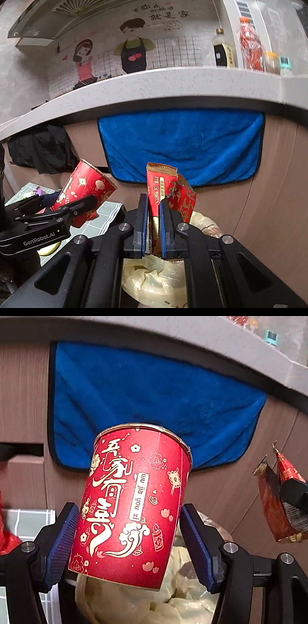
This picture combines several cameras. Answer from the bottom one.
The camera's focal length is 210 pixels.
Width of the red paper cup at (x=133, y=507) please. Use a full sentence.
The red paper cup at (x=133, y=507) has a width of 51 mm.

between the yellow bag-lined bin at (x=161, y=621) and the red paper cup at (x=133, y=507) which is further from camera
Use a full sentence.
For the yellow bag-lined bin at (x=161, y=621) versus the red paper cup at (x=133, y=507), the deeper object is the yellow bag-lined bin.

